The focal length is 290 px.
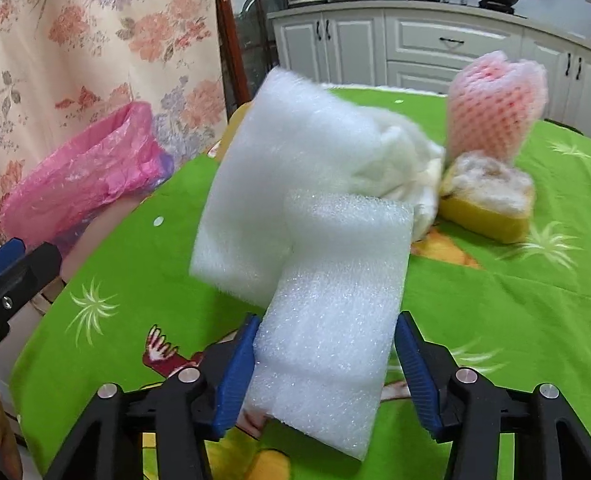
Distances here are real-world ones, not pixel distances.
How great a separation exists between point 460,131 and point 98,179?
32.0 cm

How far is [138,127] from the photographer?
0.269 metres

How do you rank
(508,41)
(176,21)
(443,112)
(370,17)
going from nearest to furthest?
1. (443,112)
2. (176,21)
3. (508,41)
4. (370,17)

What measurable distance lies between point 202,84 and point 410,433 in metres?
0.720

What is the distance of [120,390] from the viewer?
0.216 ft

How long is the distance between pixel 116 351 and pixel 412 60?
170.1 centimetres

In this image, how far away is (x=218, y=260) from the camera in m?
0.134

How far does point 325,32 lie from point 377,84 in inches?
18.21

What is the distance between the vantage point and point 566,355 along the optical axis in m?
0.090

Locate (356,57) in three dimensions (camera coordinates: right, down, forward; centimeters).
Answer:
(32.5, -107.7, 144.6)

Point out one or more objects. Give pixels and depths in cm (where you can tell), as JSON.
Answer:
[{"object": "pink foam fruit net", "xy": [493, 110]}, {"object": "yellow sponge", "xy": [488, 205], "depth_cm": 14.5}, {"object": "white crumpled wrapper", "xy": [403, 162], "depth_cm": 13.5}]

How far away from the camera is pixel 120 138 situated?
0.240 meters

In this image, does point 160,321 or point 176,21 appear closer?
point 160,321

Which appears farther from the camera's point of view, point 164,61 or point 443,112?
point 164,61

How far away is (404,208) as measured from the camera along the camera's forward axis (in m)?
0.115

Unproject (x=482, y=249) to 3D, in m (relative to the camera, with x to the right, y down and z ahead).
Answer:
(0.113, 0.006, 0.151)

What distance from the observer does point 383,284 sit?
0.112 m

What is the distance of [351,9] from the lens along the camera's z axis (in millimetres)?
1238
